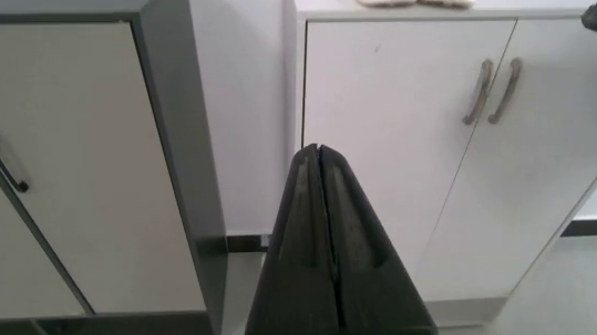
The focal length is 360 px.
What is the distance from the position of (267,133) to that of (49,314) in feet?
1.77

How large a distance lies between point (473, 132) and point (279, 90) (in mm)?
363

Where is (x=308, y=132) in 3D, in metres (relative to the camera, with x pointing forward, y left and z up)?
(0.487, -0.012, 0.047)

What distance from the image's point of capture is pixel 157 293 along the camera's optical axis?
2.106 feet

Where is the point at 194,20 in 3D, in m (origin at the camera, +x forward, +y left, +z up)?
(0.635, 0.184, 0.260)

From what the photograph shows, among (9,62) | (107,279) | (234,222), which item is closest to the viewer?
(9,62)

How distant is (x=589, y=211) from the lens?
97.8 cm

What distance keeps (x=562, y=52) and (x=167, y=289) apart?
0.69m

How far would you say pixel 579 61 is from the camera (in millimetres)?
465

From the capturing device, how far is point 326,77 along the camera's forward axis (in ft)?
1.47

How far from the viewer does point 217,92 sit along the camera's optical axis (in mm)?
705

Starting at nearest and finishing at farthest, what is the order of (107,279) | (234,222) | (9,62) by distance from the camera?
(9,62) < (107,279) < (234,222)

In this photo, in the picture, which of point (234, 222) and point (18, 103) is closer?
point (18, 103)

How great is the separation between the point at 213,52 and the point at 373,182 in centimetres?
37.7

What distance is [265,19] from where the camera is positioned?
0.64m

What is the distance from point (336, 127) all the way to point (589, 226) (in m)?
0.92

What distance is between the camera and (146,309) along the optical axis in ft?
2.18

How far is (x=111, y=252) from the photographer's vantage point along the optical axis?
573 millimetres

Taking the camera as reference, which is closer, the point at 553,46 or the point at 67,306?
the point at 553,46

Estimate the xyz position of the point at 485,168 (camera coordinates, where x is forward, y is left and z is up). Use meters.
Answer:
(0.554, -0.283, -0.002)

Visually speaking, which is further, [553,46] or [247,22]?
[247,22]

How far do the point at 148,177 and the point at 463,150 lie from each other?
45.0 centimetres

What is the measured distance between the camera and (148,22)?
16.36 inches
